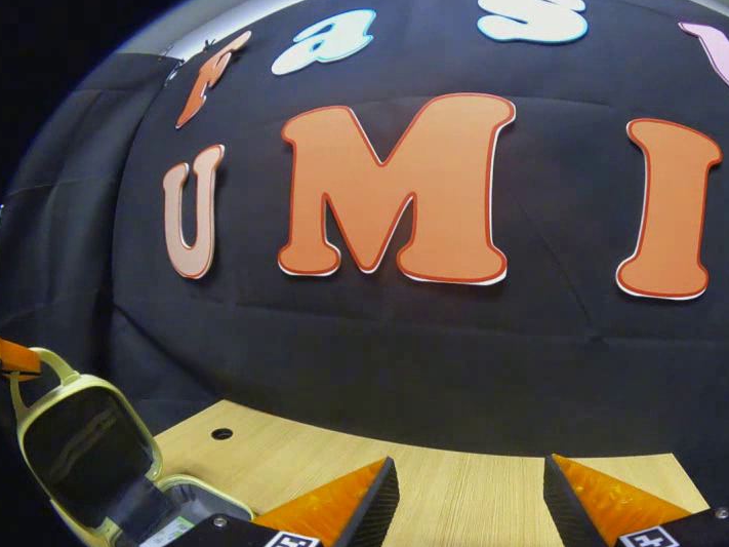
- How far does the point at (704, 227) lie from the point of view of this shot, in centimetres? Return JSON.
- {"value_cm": 28.0}
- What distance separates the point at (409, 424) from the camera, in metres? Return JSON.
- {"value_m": 0.547}
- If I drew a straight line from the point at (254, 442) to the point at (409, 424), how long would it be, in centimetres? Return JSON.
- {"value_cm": 35.7}
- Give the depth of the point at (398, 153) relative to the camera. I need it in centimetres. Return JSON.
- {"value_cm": 45.1}
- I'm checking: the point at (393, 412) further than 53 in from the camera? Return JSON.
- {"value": false}
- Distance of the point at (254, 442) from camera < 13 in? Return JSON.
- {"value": false}
